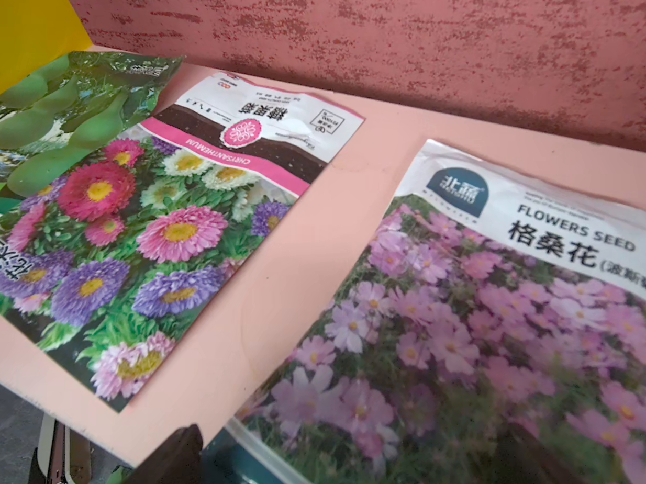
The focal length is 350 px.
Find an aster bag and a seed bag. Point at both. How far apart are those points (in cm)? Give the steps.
Aster bag: at (102, 265), depth ≈ 14.7 cm
Seed bag: at (507, 304), depth ≈ 12.7 cm
Gap across the image ≈ 16.0 cm
Depth gap = 14.7 - 12.7 = 2.0 cm
Distance = sqrt(gap across the image^2 + depth gap^2) = sqrt(16.0^2 + 2.0^2) = 16.1 cm
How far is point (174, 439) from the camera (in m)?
0.086
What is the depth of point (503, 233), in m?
0.145
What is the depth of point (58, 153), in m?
0.191
